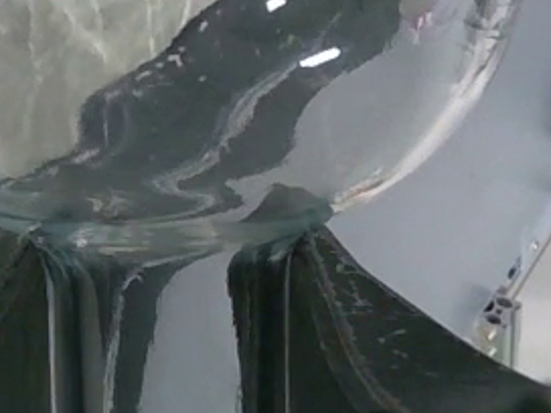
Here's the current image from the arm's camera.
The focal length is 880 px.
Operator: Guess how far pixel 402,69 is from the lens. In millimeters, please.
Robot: It's about 90 millimetres away.
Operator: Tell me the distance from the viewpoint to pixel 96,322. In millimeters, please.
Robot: The depth is 108 millimetres.
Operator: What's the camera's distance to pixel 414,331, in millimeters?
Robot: That's 91 millimetres.
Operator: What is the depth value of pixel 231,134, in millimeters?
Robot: About 87 millimetres from the camera.
